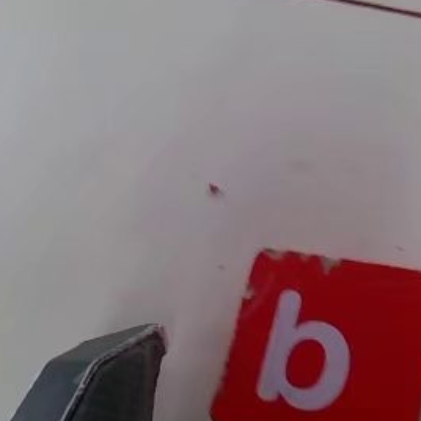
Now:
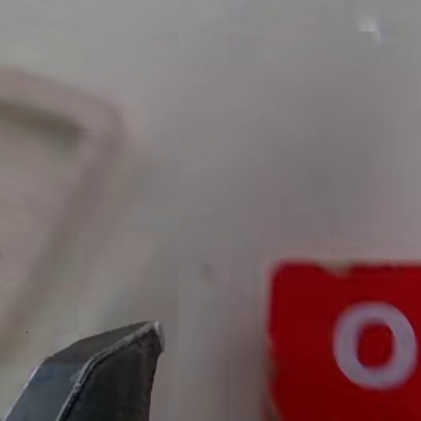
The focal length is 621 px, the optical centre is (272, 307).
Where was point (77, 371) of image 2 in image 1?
on the gripper
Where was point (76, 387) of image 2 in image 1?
on the gripper
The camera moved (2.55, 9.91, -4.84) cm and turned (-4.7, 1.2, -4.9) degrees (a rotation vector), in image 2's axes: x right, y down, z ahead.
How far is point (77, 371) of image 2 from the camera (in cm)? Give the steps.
Match in image 1: it moves with the camera, so can't triangulate
Depth ~ 7.4 cm
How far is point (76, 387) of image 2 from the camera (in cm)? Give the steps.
Match in image 1: it moves with the camera, so can't triangulate
Depth ~ 7.2 cm
